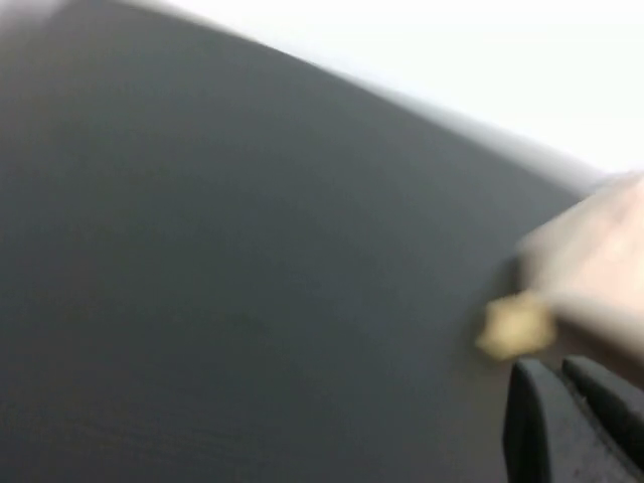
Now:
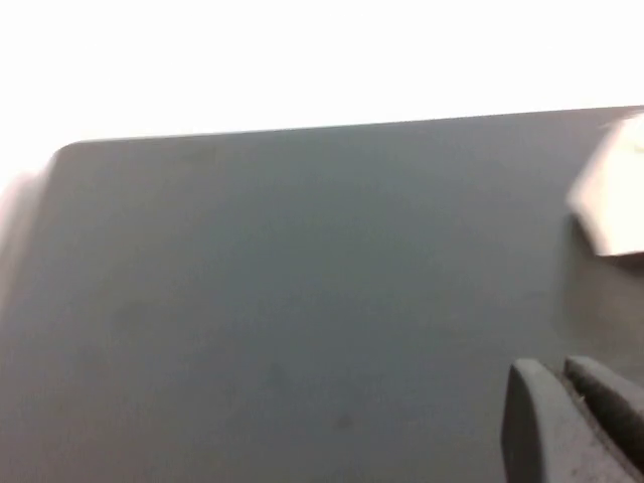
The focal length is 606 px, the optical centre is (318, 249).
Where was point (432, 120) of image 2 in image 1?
[420, 111]
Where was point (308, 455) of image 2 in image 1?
[216, 345]
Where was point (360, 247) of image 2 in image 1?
[323, 186]
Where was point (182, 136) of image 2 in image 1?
[174, 19]
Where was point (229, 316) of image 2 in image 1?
[173, 192]
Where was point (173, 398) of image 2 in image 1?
[87, 243]
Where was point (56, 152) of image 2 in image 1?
out of view
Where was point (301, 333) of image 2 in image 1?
[242, 236]
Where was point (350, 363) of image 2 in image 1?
[283, 280]
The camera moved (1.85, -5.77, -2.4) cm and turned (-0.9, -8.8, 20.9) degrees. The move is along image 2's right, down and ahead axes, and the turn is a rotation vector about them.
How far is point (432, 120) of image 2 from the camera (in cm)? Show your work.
Same point in image 1: (420, 111)
Lens distortion: small
With the camera's turn undone = (420, 111) rotated by (0.9, 8.8, -20.9) degrees = (457, 51)
Parallax in y = 51 − 120 = -69 px
Pixels from centre = 51 − 249 = -198 px
Depth = (focal length × move down − pixels from centre × move ahead) ÷ parallax = (606 × (-5.77) − (-198) × (-2.4)) ÷ (-69) = (-3496.62 − 475.2) ÷ (-69) = -3971.82 ÷ (-69) = 57.6 cm
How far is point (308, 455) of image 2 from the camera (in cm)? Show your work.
Same point in image 1: (216, 345)
Lens distortion: small
With the camera's turn undone = (216, 345) rotated by (0.9, 8.8, -20.9) degrees = (347, 348)
Parallax in y = 348 − 455 = -107 px
Pixels from centre = 348 − 249 = 99 px
Depth = (focal length × move down − pixels from centre × move ahead) ÷ parallax = (606 × (-5.77) − 99 × (-2.4)) ÷ (-107) = (-3496.62 − (-237.6)) ÷ (-107) = -3259.02 ÷ (-107) = 30.5 cm
